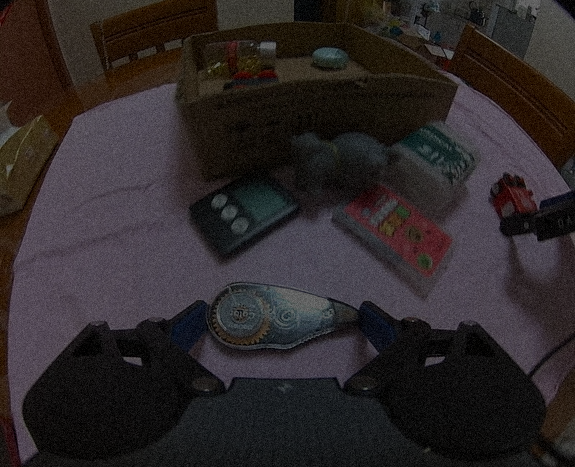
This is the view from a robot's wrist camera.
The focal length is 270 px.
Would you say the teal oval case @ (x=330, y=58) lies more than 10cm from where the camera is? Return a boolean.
True
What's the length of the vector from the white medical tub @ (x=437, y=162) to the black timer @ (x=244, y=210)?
15.0cm.
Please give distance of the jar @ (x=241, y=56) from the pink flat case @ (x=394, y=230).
28.0cm.
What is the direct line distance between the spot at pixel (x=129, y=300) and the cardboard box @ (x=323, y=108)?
19.6cm.
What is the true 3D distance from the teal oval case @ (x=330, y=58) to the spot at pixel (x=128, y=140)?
27.9cm.
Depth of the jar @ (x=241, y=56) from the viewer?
27.6cm.
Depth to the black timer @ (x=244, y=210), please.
18.7cm.
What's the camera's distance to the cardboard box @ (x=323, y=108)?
18.3cm.
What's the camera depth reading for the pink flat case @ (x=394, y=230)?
17.7cm.
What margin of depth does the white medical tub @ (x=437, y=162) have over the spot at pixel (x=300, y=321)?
3.6cm.
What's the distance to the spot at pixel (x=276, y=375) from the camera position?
13.6cm.
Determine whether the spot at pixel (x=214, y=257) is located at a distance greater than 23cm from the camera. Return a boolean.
False
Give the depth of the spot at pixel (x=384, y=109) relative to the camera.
19.6cm.
